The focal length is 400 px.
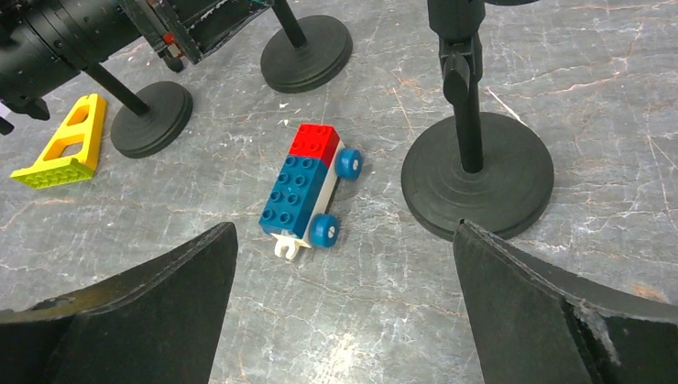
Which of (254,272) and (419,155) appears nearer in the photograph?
(419,155)

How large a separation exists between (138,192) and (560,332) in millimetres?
452

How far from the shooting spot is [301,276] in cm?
32.6

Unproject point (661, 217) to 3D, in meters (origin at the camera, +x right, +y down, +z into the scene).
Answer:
(0.216, 0.017, 0.257)

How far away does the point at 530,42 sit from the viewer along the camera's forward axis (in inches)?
14.14

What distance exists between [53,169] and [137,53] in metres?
0.216

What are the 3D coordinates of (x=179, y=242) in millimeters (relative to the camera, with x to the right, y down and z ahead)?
(-155, 49, 388)

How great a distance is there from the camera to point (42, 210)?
0.485 m

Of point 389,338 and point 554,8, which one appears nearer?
point 389,338

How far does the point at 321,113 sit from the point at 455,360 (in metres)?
0.259

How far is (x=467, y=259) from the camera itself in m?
0.132

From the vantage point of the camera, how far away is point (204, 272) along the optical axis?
4.55 inches

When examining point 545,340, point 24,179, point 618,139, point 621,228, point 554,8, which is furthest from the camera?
point 24,179

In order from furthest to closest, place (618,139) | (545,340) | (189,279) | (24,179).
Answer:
(24,179) > (618,139) > (189,279) > (545,340)

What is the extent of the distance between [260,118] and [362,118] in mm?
118

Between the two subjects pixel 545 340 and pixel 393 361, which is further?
pixel 393 361

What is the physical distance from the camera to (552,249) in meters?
0.271

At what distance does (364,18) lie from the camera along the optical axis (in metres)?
0.453

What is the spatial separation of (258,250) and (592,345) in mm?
309

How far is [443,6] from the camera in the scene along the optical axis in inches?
7.00

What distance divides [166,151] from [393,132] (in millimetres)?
266

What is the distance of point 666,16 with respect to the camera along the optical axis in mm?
324

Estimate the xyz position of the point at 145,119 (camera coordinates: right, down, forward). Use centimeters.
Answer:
(-23.1, -8.6, 47.4)
